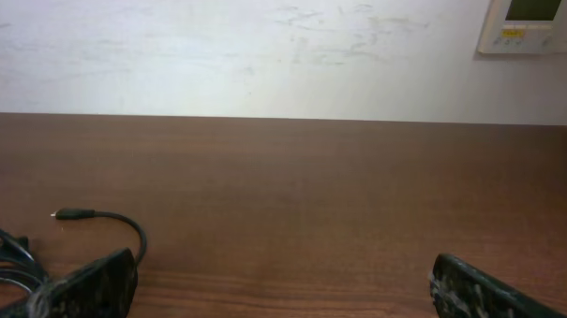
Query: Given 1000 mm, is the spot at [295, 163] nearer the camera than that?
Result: yep
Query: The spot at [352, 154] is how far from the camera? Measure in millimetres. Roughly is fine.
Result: about 505 mm
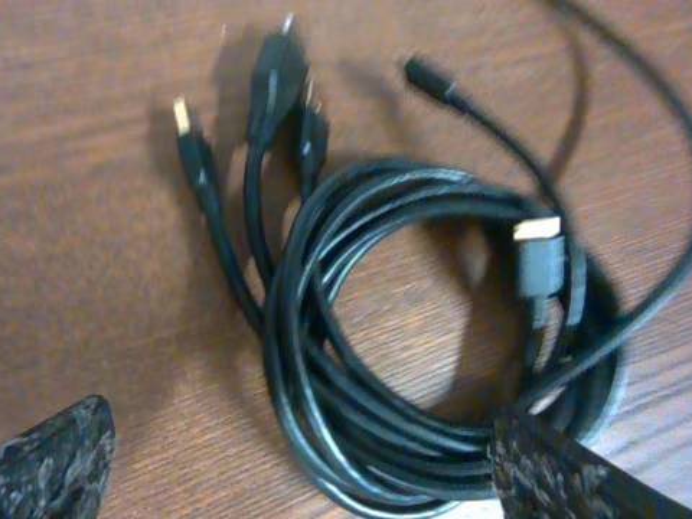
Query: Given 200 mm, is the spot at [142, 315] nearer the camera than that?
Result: yep
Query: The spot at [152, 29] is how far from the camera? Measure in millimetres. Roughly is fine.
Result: about 178 mm
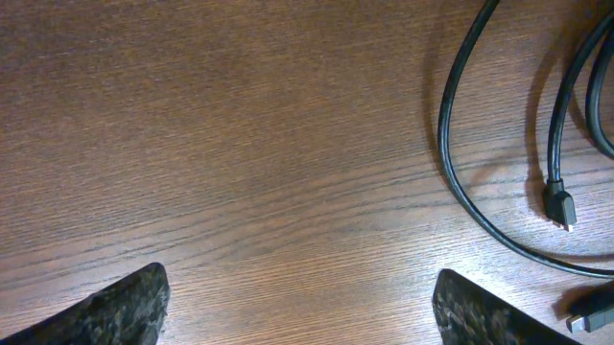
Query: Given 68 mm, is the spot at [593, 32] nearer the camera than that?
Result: nope
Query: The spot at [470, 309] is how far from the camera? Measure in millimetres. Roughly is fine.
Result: about 78 mm
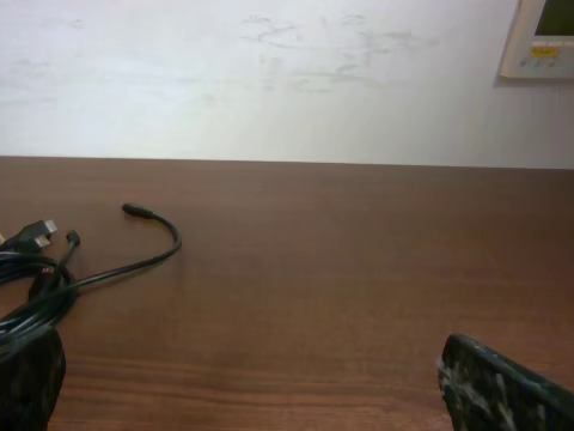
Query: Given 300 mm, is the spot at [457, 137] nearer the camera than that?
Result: nope
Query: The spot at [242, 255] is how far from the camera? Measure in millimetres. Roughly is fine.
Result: about 412 mm
